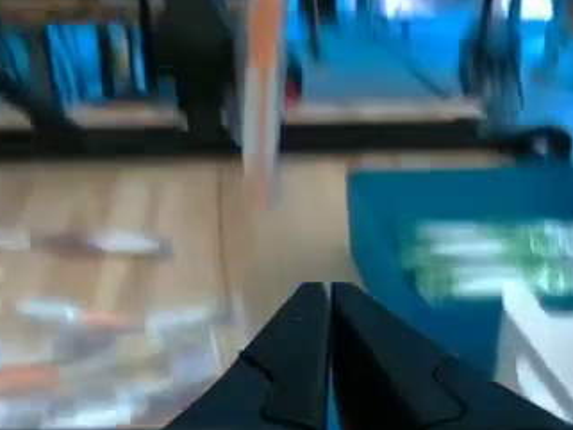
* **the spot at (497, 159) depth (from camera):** 69.3 centimetres
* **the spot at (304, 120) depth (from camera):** 73.7 centimetres
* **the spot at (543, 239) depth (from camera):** 48.6 centimetres
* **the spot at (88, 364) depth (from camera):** 36.6 centimetres
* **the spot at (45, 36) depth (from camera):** 175.1 centimetres
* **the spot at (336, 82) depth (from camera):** 366.8 centimetres
